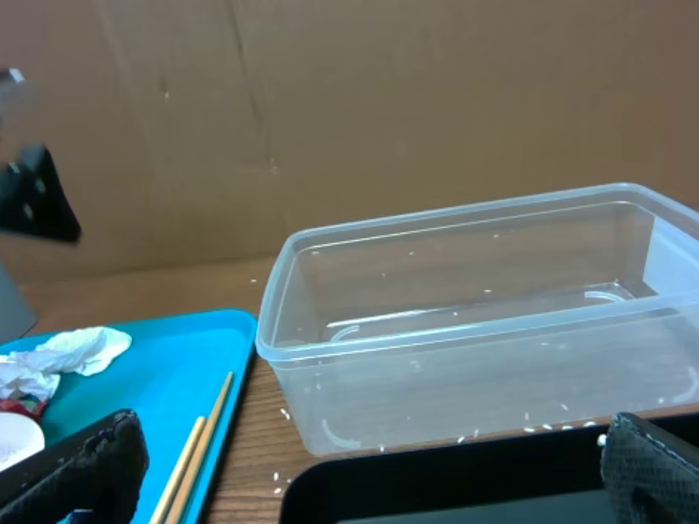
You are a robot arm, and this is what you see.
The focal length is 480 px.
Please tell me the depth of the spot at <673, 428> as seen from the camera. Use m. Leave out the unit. 0.250
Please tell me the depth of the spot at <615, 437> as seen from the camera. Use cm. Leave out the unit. 8.9
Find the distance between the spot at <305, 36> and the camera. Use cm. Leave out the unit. 52.9
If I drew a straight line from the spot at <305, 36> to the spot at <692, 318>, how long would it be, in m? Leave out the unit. 0.457
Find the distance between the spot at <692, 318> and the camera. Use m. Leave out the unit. 0.262
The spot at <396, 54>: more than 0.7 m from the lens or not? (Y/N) N
